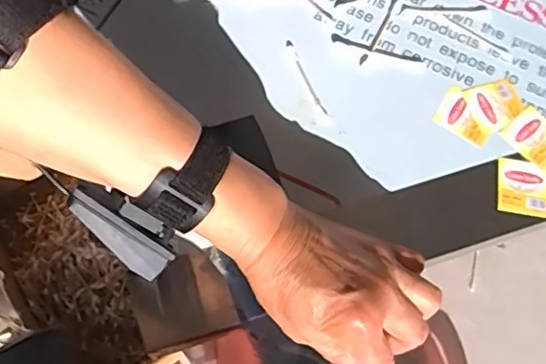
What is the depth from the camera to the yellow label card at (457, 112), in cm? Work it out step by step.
Edge pixels: (439, 104), (490, 134)
Actual size across the line of sight ≈ 4.6 cm
Size in the image = √((490 - 439)² + (134 - 104)²) = 59 px
Focal length ≈ 550 px
Depth = focal length × actual size / size in the image = 550 × 4.6 / 59 = 42.9 cm
